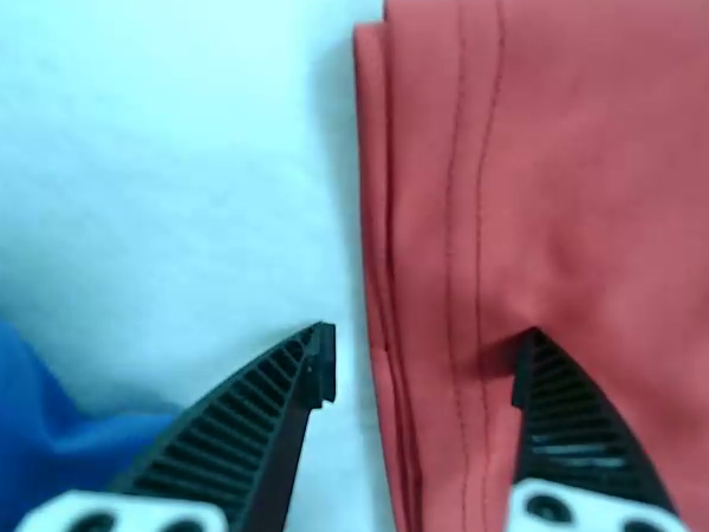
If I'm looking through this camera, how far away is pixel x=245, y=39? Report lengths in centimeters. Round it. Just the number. 10
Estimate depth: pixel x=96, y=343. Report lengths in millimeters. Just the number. 131
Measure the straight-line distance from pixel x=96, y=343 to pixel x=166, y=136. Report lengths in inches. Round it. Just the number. 2
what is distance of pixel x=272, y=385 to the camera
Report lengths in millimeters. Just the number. 105
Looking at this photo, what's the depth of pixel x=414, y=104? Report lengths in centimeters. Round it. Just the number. 11
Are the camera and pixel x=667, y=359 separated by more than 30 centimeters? No.
